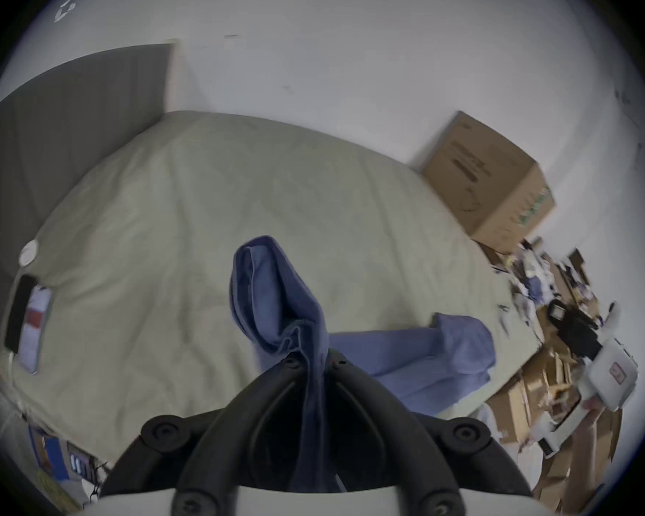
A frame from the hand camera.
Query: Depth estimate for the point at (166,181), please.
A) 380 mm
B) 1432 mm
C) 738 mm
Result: A
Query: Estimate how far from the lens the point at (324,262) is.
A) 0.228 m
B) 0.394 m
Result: B
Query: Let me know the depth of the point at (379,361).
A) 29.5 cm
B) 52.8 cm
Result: A
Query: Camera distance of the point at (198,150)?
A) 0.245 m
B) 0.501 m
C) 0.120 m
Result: B
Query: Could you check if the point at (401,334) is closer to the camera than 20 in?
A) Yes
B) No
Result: A
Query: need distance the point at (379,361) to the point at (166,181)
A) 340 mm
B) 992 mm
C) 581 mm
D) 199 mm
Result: C
